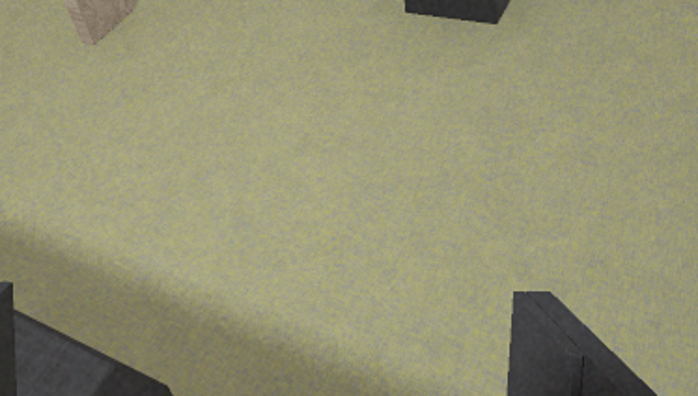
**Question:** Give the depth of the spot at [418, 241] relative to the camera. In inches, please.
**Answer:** 45.5 inches

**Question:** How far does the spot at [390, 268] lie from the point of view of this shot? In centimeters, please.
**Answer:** 112.6 centimeters

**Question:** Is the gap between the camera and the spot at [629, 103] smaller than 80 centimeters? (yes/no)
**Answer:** no

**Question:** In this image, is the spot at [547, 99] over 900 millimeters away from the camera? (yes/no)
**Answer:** yes

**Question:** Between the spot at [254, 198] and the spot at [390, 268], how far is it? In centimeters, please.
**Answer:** 27.9 centimeters

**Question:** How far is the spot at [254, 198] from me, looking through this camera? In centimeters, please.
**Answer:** 125.5 centimeters

